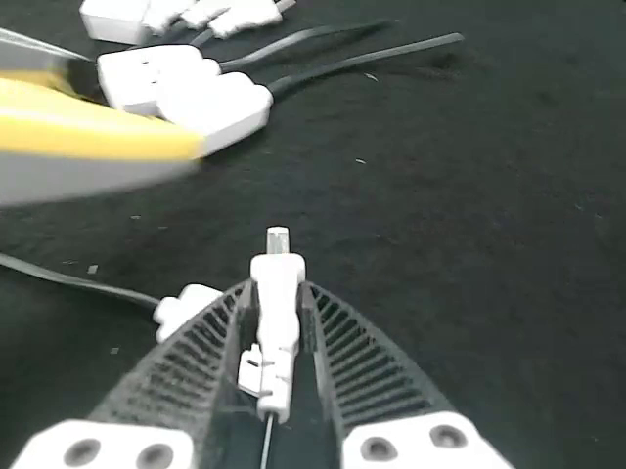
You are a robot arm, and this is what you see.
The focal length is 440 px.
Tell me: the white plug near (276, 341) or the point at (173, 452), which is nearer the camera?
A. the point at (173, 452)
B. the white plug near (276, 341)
A
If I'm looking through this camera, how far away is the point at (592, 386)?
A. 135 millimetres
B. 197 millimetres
B
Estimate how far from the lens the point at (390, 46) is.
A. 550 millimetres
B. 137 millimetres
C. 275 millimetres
C
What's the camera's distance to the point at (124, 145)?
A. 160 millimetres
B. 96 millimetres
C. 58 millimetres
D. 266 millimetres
B
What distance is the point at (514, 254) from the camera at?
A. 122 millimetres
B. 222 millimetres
B
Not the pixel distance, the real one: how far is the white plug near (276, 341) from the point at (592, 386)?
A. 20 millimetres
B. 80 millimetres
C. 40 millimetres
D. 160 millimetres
D
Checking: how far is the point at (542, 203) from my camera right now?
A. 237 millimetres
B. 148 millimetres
A
